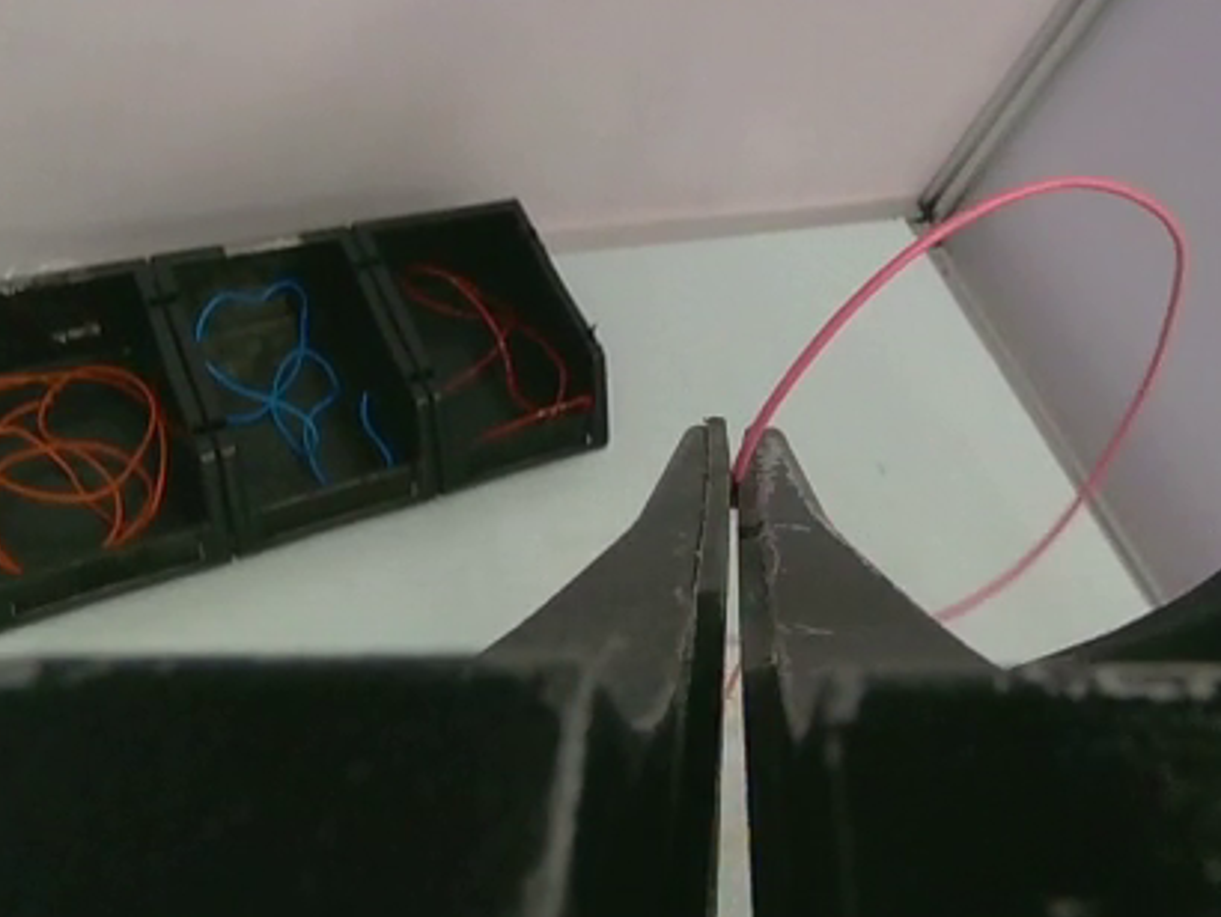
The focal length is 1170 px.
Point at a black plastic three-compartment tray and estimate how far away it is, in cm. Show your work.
Pixel: (120, 457)
Edges: (230, 249), (302, 535)
Span in pixels = √((302 - 230)² + (535 - 249)²) = 295 px
Actual span ≈ 18.0 cm
Depth = focal length · actual span / span in pixels = 1170 · 18.0 / 295 = 71.4 cm
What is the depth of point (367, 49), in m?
0.712
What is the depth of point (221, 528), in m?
0.637
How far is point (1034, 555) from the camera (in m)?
0.901
